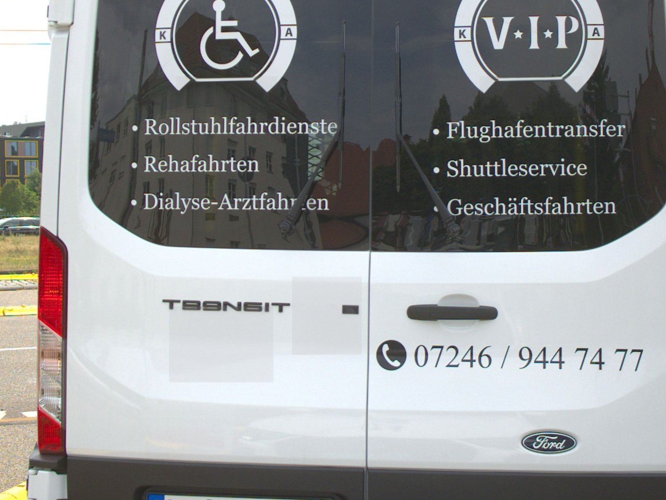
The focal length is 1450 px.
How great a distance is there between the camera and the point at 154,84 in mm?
4011

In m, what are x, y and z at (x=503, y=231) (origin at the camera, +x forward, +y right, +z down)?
(3.83, 0.45, -0.05)

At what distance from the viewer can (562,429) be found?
3.77 metres

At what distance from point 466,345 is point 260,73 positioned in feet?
2.99

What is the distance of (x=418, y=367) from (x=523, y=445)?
1.10 ft

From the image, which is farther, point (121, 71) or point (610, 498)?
point (121, 71)

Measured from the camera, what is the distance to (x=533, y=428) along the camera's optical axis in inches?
148

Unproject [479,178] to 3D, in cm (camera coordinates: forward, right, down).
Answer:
(383, 39, -19)

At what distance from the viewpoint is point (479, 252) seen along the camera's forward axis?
12.5 feet

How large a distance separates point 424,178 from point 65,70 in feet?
3.53

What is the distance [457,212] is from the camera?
383 cm

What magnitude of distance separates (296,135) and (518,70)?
0.62 meters

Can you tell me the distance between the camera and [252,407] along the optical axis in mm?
3863

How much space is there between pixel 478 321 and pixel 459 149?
1.53 feet

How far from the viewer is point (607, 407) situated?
3744 mm

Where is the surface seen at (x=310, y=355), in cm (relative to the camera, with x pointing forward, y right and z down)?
(379, -6, 27)

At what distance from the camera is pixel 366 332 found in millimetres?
3838

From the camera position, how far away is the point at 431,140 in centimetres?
387

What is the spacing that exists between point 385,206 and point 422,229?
12 centimetres
